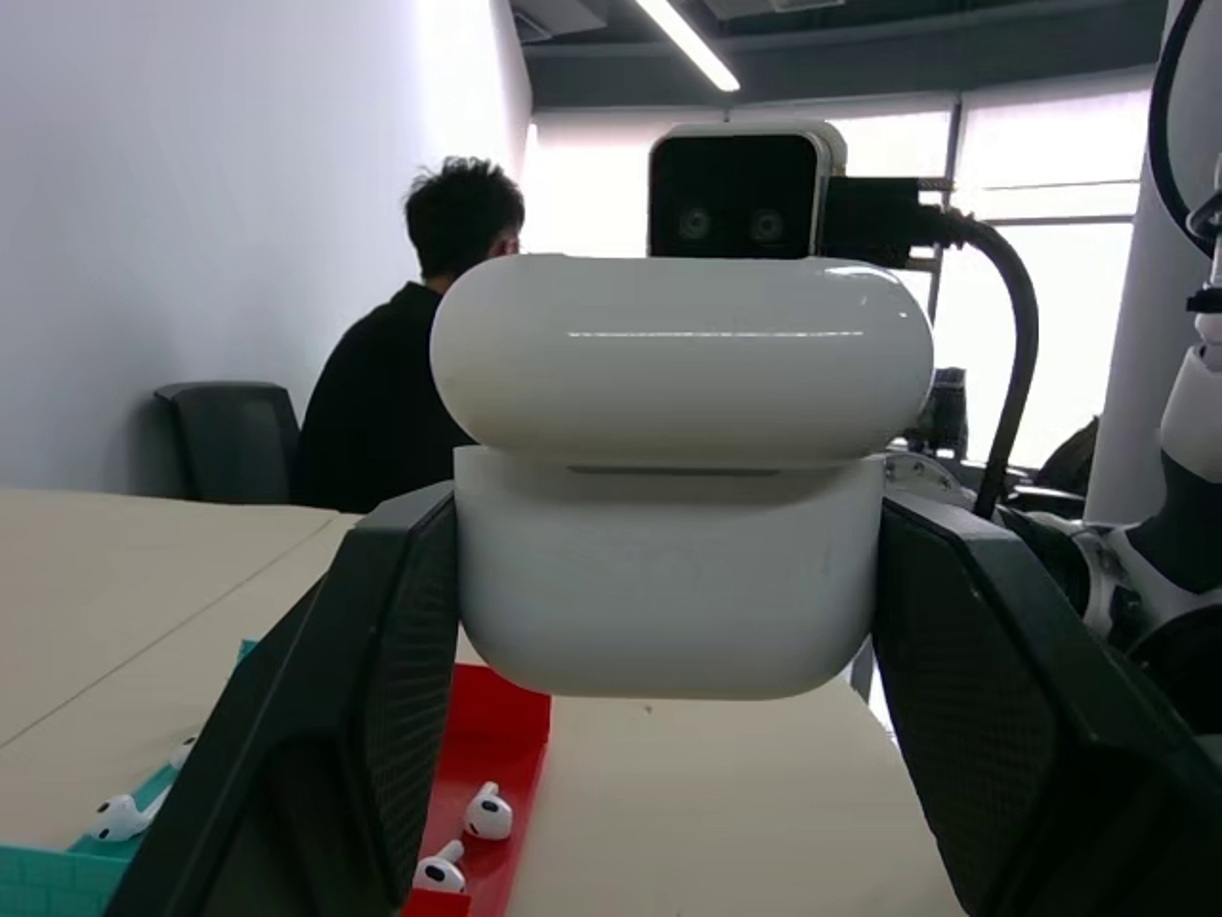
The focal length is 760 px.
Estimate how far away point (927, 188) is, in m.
0.171
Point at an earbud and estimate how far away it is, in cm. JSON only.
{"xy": [489, 816], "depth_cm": 28.9}
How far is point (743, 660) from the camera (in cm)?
8.5
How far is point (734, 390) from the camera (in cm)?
7.4
